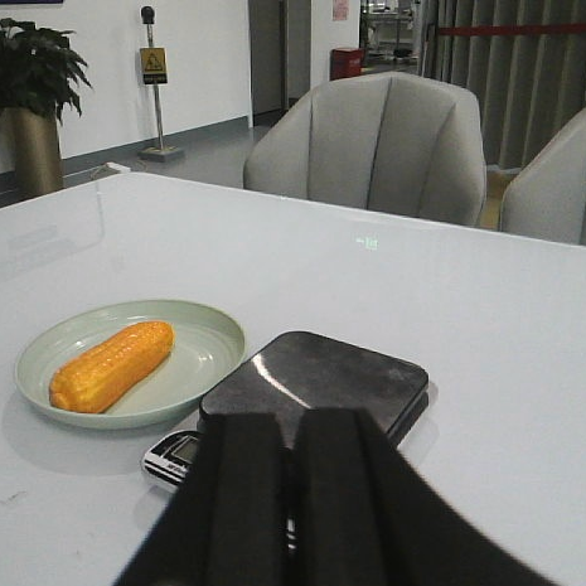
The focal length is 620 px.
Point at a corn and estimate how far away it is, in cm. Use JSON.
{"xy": [97, 377], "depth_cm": 48.3}
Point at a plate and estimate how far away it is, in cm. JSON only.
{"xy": [209, 340], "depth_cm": 59.0}
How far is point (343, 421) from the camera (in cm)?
10.3
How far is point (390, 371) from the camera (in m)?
0.484
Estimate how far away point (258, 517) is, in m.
0.081
